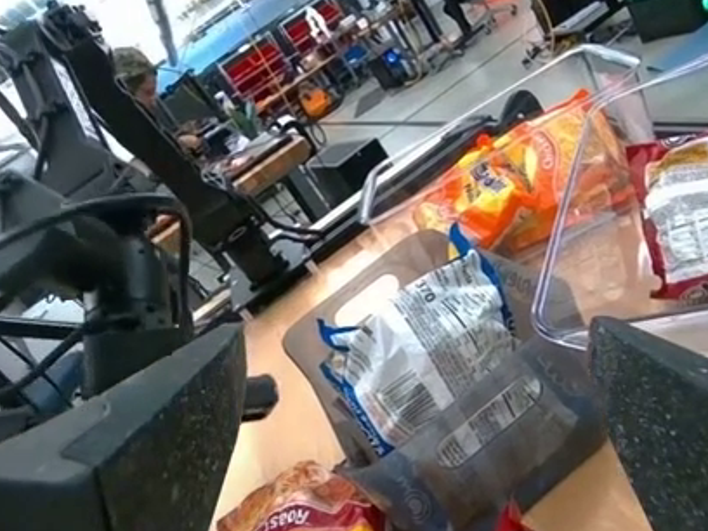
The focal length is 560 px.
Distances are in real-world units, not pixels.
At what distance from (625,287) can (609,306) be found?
1.5cm

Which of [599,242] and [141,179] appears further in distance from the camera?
[141,179]

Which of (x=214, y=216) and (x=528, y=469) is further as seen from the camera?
(x=214, y=216)

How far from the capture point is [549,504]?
275mm

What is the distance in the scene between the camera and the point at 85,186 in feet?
1.442

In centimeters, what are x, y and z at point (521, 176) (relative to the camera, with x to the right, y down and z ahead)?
(14.7, -7.9, 48.7)

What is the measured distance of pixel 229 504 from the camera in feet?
1.490

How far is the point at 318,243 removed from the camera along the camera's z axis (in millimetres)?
819

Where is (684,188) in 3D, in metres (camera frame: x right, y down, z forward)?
(0.183, -0.043, 0.303)

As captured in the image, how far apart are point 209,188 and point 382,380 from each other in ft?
1.691

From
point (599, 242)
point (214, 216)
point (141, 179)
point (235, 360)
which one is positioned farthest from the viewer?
point (214, 216)

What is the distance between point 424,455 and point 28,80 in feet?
1.454

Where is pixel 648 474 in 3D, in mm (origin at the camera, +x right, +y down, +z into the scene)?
(46, 33, 87)

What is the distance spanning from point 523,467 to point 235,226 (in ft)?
1.825

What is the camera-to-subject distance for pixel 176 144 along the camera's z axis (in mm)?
657

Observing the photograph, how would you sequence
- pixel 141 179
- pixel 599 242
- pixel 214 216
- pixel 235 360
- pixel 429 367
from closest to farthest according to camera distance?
1. pixel 235 360
2. pixel 429 367
3. pixel 599 242
4. pixel 141 179
5. pixel 214 216

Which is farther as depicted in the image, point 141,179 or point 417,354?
point 141,179

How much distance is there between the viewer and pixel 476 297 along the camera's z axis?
0.254 m

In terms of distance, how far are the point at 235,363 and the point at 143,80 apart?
0.630 meters

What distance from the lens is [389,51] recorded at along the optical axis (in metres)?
4.915

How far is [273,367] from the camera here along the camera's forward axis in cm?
61.3

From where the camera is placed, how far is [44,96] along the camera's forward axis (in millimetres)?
460

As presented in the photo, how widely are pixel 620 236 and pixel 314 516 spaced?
0.761ft
